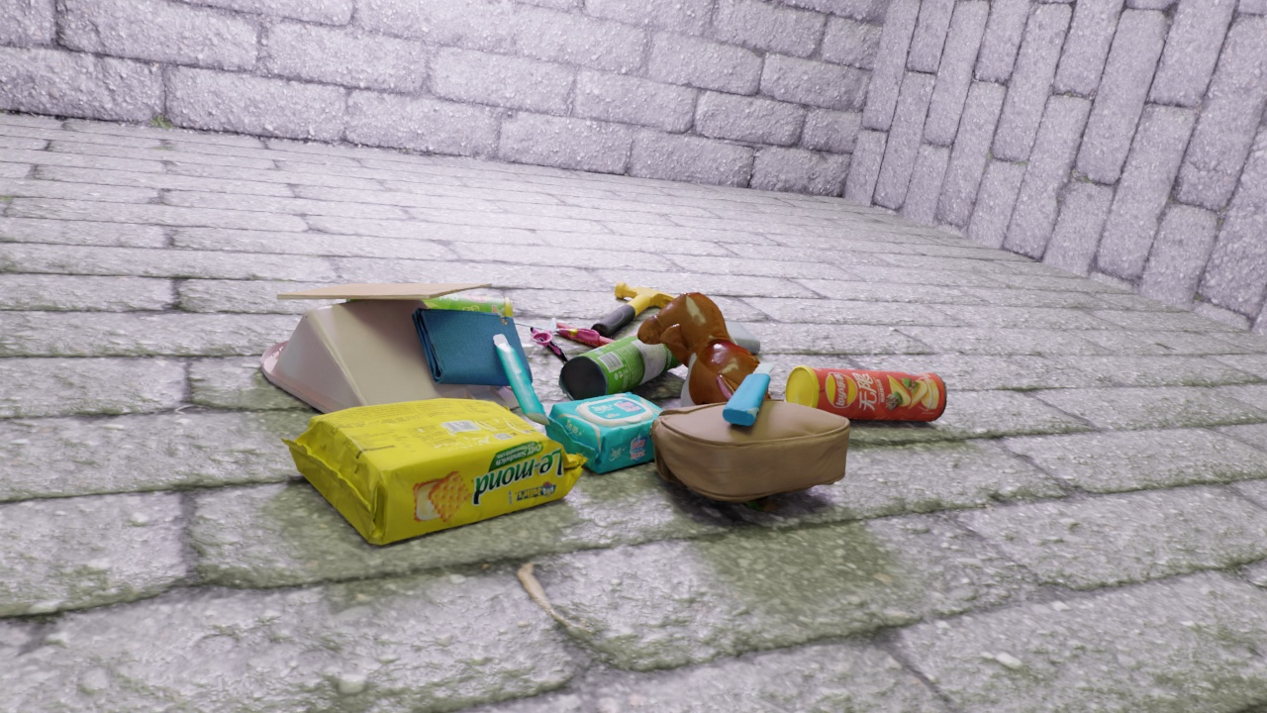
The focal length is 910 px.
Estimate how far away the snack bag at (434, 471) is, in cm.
85.7
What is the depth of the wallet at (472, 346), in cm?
107.4
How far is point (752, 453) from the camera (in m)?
0.904
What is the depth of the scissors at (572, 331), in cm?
131.5
